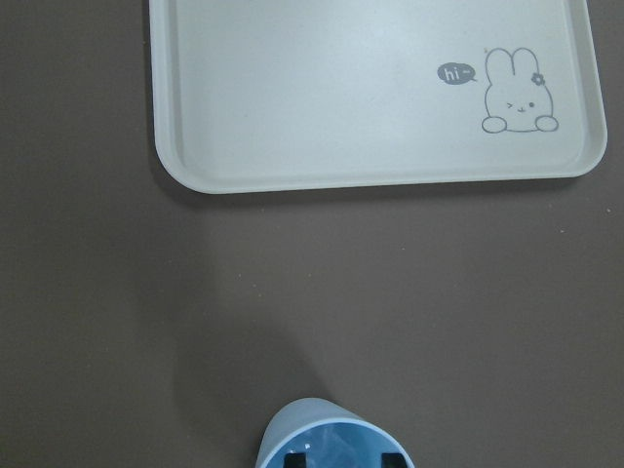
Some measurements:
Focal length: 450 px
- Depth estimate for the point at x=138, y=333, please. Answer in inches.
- 10.6 inches.
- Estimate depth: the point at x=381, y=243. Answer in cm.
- 29.9 centimeters.
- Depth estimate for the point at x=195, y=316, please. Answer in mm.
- 275 millimeters.
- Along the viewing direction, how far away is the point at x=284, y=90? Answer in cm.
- 29.9 centimeters.
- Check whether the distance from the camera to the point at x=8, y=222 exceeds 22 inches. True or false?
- False.
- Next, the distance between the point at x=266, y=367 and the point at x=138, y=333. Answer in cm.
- 7.8 centimeters.
